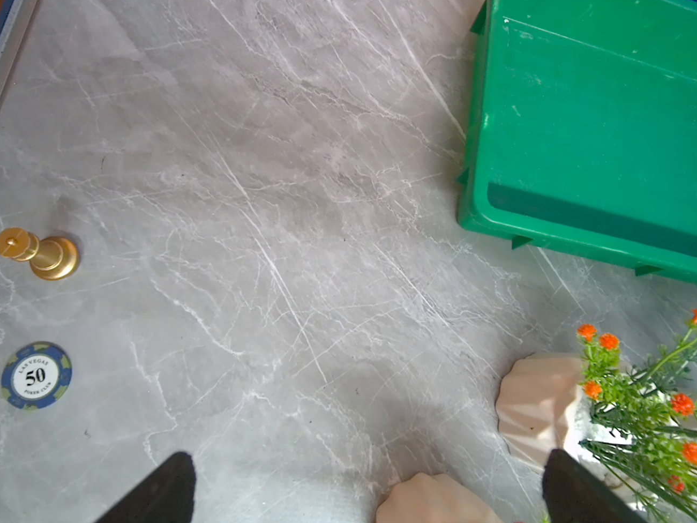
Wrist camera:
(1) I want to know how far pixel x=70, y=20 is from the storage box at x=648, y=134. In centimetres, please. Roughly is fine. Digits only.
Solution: 54
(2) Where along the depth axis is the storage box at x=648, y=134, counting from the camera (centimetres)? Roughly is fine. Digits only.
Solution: 36
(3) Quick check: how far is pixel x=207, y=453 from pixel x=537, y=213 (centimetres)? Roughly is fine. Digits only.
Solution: 33
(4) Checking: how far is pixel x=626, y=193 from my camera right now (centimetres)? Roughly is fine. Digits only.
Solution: 34
